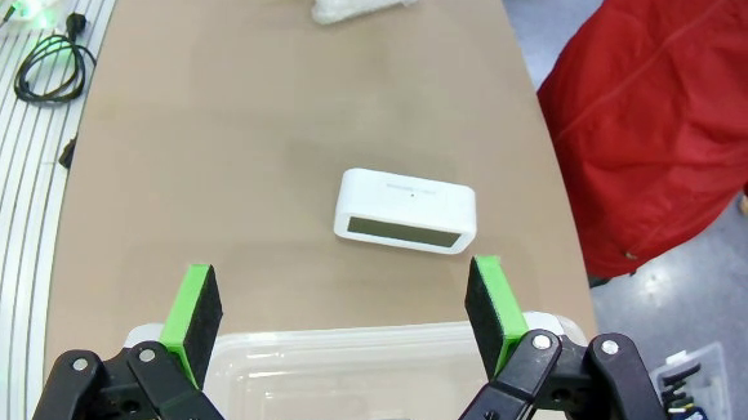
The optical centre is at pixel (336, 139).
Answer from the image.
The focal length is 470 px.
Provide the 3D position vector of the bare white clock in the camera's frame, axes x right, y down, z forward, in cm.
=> [6.6, 6.4, 42.9]
